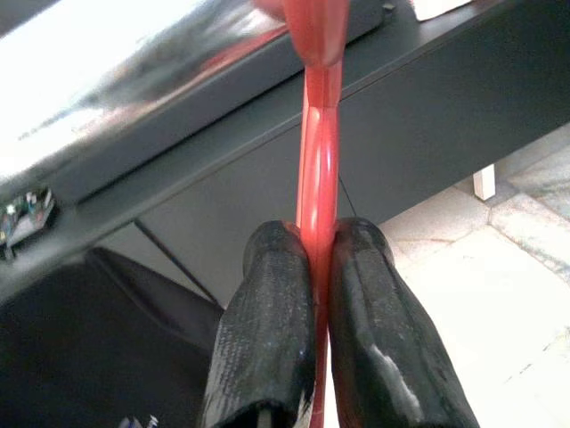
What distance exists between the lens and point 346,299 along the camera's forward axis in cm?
6.6

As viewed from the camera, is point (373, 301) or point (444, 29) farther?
point (444, 29)

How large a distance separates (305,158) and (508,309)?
88.8 centimetres

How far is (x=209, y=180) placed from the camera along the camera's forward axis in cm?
66.2

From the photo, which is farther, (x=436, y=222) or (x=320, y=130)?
(x=436, y=222)

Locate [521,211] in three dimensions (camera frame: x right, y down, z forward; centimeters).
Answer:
(61.1, -1.0, 93.7)

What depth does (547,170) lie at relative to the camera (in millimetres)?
987

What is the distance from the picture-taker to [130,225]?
67.6 cm

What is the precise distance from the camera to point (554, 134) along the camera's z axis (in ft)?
3.489

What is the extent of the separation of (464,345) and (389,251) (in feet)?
2.778

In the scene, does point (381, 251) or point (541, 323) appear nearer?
point (381, 251)

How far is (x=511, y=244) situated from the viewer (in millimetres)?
890

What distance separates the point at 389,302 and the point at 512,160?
1207 mm

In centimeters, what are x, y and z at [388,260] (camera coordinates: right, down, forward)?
(2.0, 0.9, 7.3)

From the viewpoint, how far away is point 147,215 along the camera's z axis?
67.3cm

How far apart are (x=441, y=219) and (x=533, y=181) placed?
0.261 m

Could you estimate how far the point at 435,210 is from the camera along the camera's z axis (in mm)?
1065

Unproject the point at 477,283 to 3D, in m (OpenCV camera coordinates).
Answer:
(0.457, 0.162, 0.864)

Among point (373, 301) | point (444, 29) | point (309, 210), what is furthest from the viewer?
point (444, 29)

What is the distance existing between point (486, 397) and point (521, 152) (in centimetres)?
72.0

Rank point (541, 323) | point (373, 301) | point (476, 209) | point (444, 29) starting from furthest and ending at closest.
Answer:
1. point (476, 209)
2. point (541, 323)
3. point (444, 29)
4. point (373, 301)

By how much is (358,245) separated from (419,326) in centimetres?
2.3

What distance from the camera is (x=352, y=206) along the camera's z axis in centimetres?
78.2
